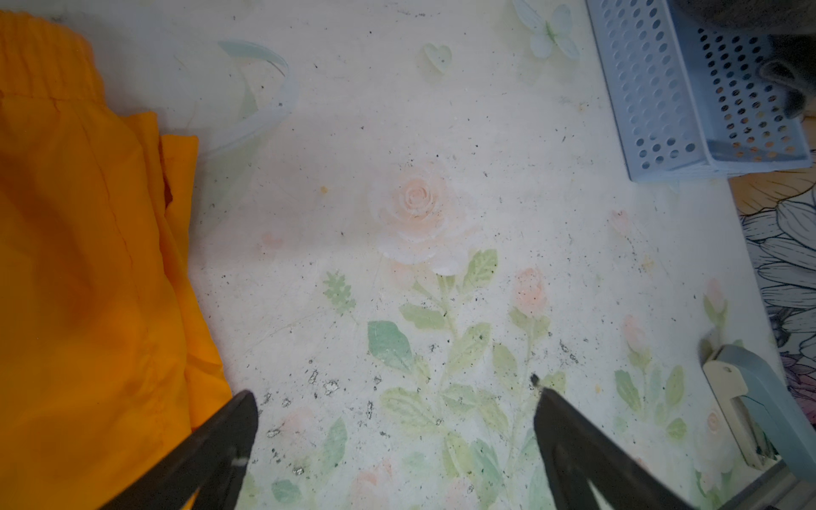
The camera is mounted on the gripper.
To move the elastic waistband at (60, 80) away from the middle of the image, do I slide it right or left?

left

If this photo were printed as a transparency, would the elastic waistband at (60, 80) appear on the right or left when viewed face-up?

left

